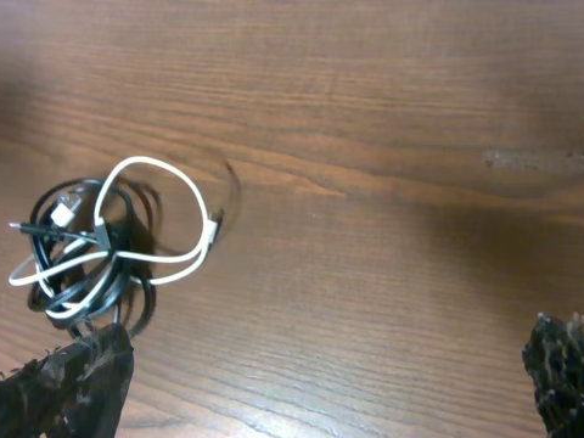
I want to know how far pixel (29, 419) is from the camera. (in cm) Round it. It's about 7cm away.
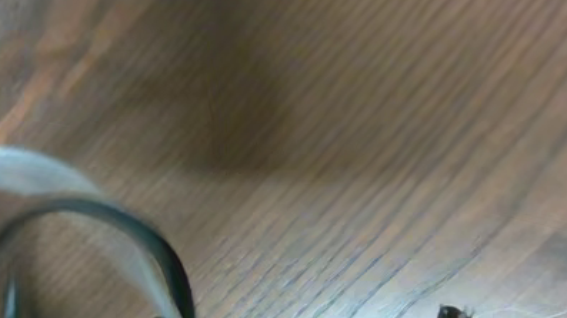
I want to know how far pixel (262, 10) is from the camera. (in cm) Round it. It's about 20cm away.
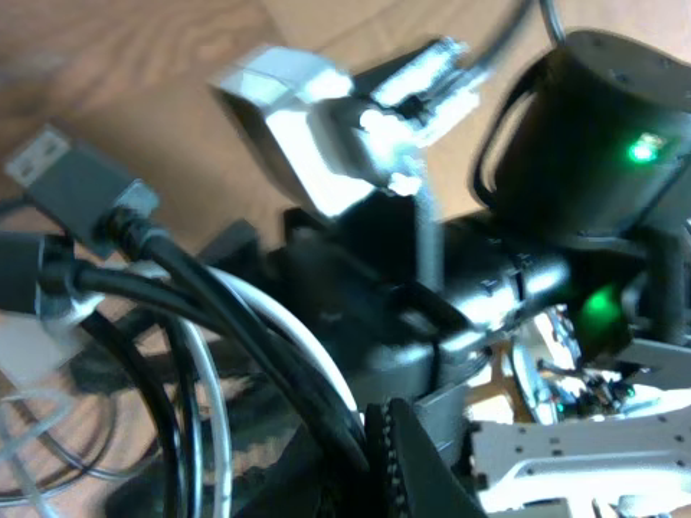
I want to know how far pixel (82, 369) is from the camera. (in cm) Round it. It's about 15cm away.
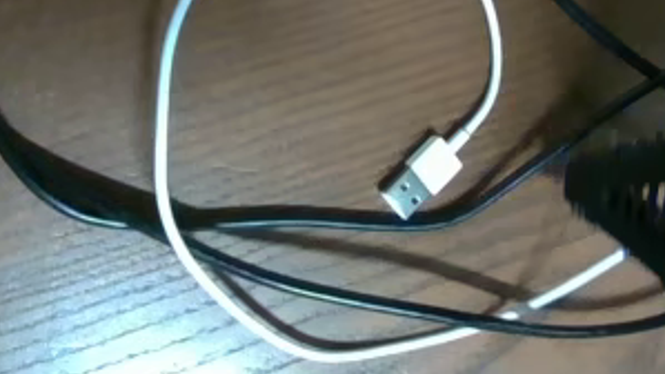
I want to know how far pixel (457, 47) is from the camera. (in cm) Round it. It's about 23cm away.
